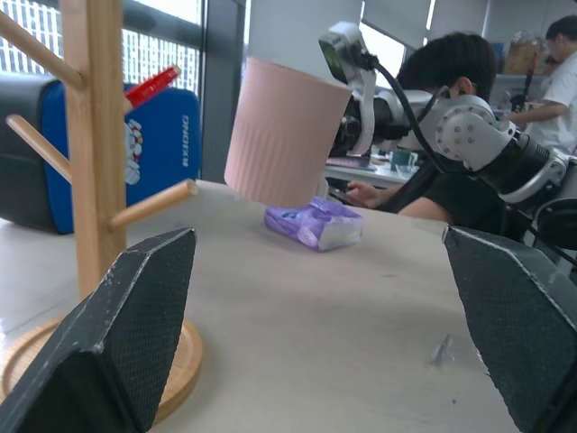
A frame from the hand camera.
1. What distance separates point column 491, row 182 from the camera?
35.6 cm
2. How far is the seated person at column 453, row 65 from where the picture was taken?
80.4 cm
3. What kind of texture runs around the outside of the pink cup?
Fine vertical ridges
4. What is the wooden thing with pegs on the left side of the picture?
A wooden mug rack
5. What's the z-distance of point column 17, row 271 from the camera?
34.2 cm
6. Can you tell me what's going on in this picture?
A robot arm holds a pink cup above a table near a wooden peg stand, with two people in the room behind it.
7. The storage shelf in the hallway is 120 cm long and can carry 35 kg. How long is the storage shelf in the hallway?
The storage shelf in the hallway is 120 cm long.
